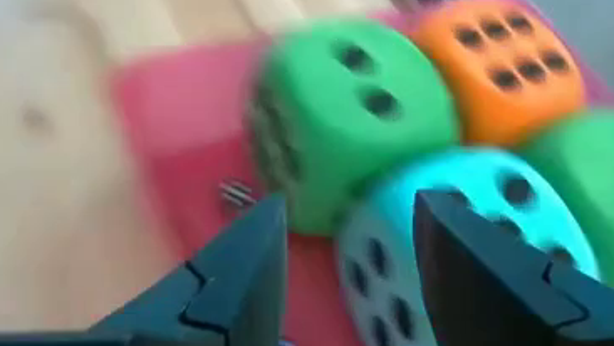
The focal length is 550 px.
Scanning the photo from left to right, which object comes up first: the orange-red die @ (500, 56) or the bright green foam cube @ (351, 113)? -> the bright green foam cube
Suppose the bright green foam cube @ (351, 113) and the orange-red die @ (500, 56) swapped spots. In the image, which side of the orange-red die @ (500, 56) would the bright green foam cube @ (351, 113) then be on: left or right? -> right
